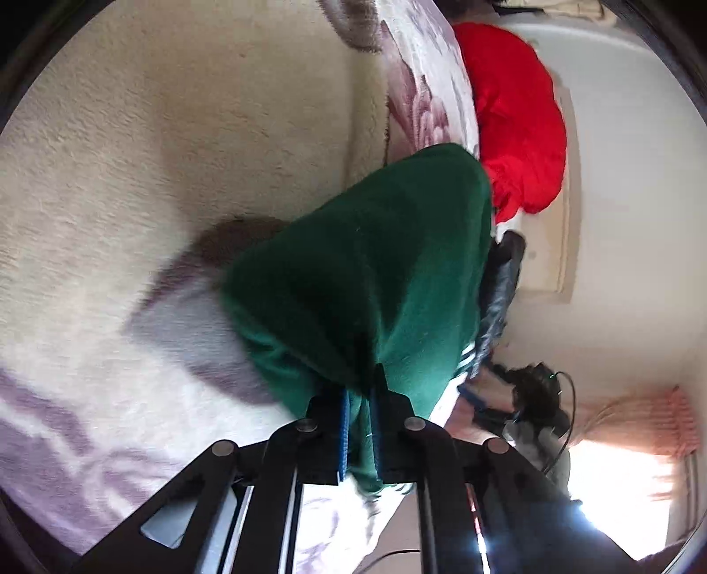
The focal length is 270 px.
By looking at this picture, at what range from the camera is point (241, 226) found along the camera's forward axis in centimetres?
14.6

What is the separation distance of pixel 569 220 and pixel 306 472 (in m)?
1.864

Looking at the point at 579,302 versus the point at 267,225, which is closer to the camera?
the point at 267,225

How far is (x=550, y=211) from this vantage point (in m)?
1.274

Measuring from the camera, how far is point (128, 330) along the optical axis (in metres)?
0.099

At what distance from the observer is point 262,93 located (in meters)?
0.131

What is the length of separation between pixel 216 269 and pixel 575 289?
2.046m

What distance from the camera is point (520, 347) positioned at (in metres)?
1.824

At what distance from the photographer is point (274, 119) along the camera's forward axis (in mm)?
144

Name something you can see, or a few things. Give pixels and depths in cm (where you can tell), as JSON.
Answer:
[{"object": "floral blanket", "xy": [89, 309]}, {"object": "bright curtained window", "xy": [640, 424]}, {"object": "dark green garment", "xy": [376, 264]}, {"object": "red garment", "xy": [517, 118], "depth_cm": 75.9}]

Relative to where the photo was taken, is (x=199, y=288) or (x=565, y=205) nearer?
(x=199, y=288)

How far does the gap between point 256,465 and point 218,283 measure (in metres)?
0.105

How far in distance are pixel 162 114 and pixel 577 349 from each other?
7.837 feet

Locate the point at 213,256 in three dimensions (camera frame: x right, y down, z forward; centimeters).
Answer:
(-7.7, -2.3, 13.4)

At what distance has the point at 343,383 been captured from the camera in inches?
4.16

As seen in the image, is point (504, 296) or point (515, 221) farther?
point (515, 221)

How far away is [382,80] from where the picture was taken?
8.20 inches

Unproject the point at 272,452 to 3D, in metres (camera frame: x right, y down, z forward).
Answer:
(-0.023, 0.043, 0.066)
